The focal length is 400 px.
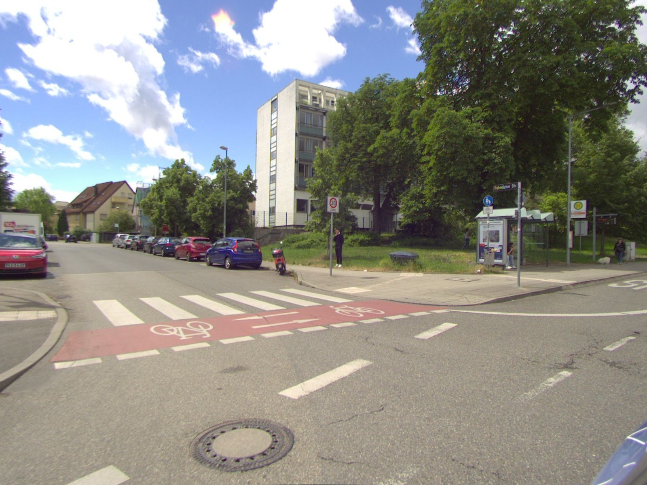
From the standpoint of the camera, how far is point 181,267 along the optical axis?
1888 centimetres

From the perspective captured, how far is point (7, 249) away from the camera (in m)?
13.2

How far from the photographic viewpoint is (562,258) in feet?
84.4

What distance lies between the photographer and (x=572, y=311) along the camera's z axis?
29.9 ft

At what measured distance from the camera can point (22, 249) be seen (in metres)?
13.5

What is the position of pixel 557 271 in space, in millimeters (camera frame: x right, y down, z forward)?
(9762, 1160, 16919)

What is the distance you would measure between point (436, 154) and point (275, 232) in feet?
70.2

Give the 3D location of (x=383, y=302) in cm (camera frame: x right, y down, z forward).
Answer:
(143, 138, 972)

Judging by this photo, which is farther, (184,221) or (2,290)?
(184,221)

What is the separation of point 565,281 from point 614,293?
66.5 inches

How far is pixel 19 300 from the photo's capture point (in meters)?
8.39

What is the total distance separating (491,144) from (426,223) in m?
17.0

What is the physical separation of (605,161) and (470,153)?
15439mm

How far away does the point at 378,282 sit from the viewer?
44.1ft

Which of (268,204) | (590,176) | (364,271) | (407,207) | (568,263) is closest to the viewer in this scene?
(364,271)

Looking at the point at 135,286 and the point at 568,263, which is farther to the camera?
the point at 568,263

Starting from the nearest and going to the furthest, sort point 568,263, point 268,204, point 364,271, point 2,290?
1. point 2,290
2. point 364,271
3. point 568,263
4. point 268,204

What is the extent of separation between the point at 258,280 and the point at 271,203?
129 ft

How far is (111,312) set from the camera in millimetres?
7945

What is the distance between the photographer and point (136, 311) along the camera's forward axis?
807cm

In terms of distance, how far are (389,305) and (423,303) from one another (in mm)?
910

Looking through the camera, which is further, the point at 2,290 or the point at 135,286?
the point at 135,286

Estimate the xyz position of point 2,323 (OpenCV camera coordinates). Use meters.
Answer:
(-5.22, 1.27, 6.46)
